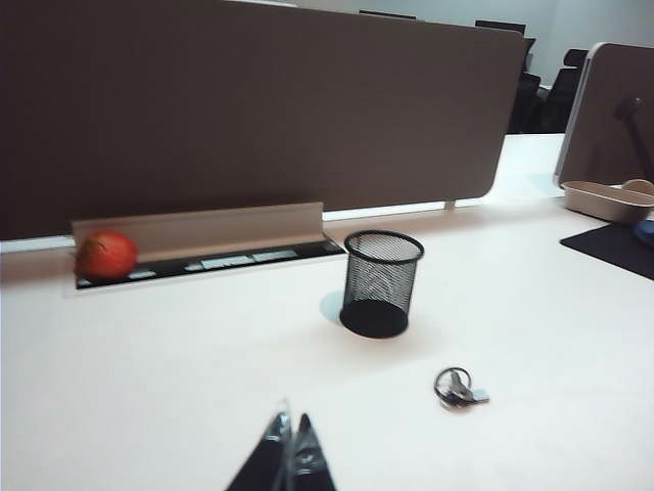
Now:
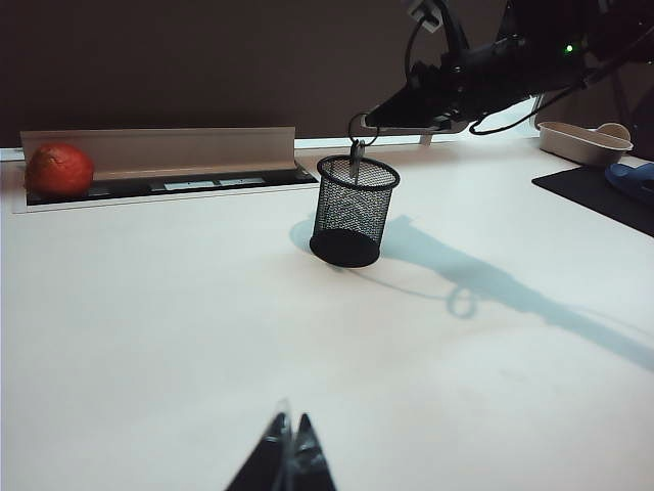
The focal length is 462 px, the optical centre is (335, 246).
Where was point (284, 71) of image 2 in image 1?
[311, 152]
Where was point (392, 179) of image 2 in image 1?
[417, 251]
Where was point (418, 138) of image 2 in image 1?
[442, 204]
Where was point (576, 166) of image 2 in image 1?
[604, 224]
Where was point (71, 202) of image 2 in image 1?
[115, 284]
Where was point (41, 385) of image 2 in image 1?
[88, 469]
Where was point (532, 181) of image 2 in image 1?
[560, 242]
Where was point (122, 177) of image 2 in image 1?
[162, 258]
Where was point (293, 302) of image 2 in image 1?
[326, 377]
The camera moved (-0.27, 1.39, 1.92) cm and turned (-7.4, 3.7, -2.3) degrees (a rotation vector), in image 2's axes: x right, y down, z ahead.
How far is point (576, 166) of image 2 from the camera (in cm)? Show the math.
Match in image 1: (604, 224)
Lens distortion: small
With the camera's turn undone = (604, 224) rotated by (7.4, -3.7, 2.3) degrees = (570, 175)
Disparity in y = 175 − 166 = 9 px, too small to triangulate
Estimated depth ≈ 96.7 cm
